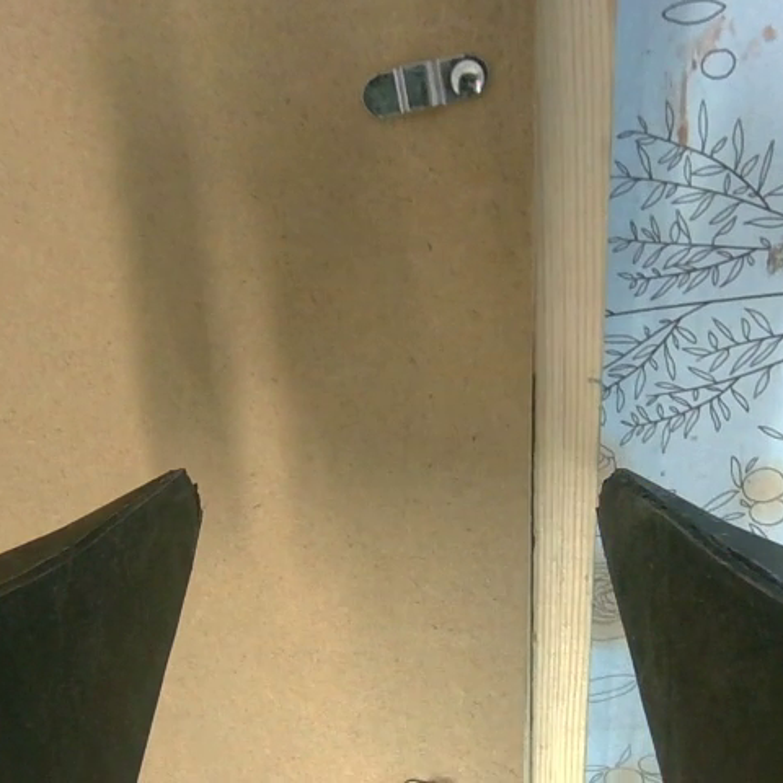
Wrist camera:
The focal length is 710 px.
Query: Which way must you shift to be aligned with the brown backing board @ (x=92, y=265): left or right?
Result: Left.
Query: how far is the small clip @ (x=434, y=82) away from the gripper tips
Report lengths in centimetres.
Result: About 8.4 centimetres.
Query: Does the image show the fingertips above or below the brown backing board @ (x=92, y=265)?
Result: Below.
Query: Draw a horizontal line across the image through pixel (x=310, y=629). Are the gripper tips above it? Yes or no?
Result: Yes.
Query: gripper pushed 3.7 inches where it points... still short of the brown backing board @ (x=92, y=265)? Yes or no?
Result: No.
